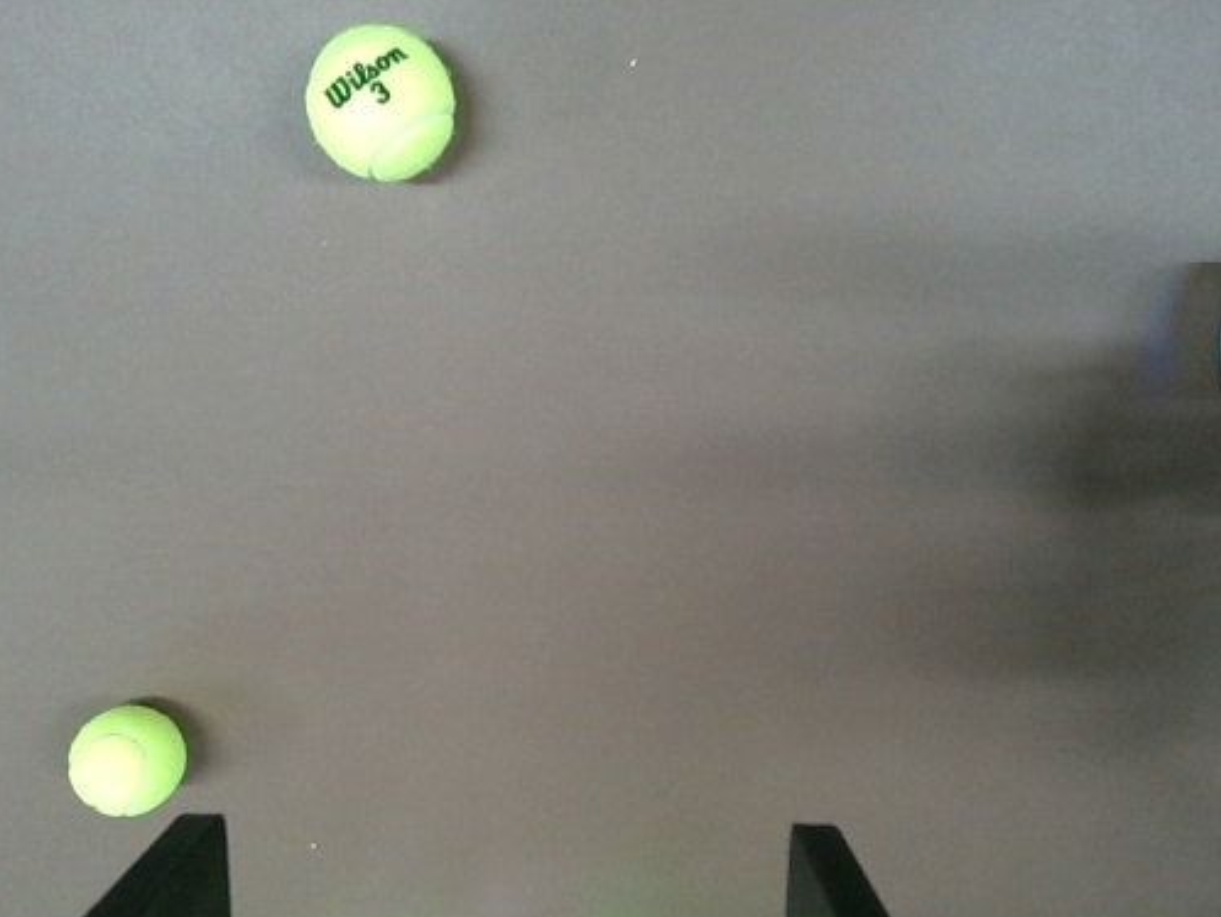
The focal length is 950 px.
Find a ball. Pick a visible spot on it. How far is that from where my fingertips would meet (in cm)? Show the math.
Where the fingertips would meet: at (509, 877), depth ≈ 16.4 cm
Ball: at (378, 91), depth ≈ 42.1 cm
Ahead = object depth - fingertip depth = 42.1 - 16.4 = 25.7 cm
Right of the fingertips ≈ -7.4 cm
Down from the fingertips ≈ -25.2 cm
Straight-line distance = √(ahead² + right² + down²) = √(25.7² + (-7.4)² + (-25.2)²) = 36.7 cm
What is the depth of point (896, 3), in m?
0.46
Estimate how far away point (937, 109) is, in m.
0.47
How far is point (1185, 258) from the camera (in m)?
0.50
